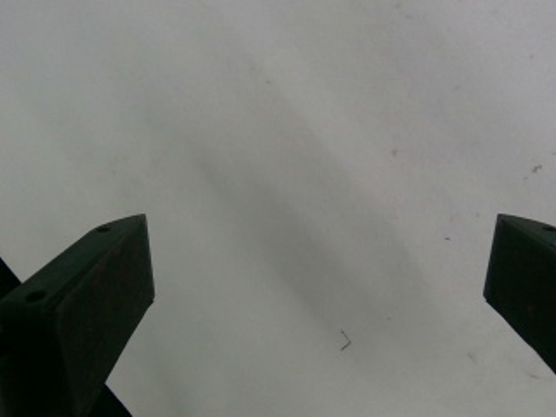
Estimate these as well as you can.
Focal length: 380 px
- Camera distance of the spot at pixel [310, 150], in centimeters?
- Depth: 15.8 centimeters.
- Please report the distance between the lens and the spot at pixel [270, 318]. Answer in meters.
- Its depth is about 0.167 meters.
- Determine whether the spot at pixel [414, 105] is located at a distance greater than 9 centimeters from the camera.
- yes
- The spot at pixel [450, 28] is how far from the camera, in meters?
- Its depth is about 0.148 meters.
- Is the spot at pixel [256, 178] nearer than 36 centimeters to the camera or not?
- yes
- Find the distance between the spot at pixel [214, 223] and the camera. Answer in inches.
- 6.5 inches, roughly.
